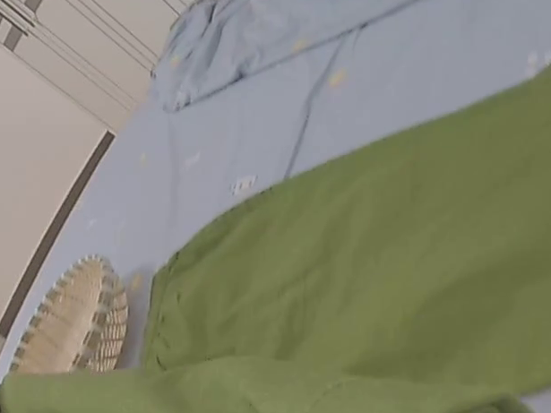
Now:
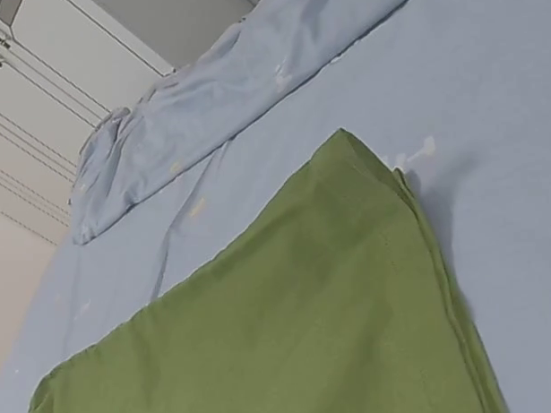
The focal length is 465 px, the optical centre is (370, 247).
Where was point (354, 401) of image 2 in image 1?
[524, 193]
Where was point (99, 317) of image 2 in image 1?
[220, 163]
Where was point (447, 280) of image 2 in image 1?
out of view
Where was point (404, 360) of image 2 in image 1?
out of view
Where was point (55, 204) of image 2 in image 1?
[114, 81]
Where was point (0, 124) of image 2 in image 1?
out of view
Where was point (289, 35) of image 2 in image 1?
out of view
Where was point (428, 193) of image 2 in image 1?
out of view
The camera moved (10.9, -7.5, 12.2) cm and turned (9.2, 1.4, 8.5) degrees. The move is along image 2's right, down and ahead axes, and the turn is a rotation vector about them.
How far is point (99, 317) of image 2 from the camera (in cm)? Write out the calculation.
In image 1: (220, 163)
Lens distortion: too large to triangulate
Depth by eye: about 56.7 cm
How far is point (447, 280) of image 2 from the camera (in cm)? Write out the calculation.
In image 1: out of view, so can't triangulate
Depth by eye: about 21.8 cm
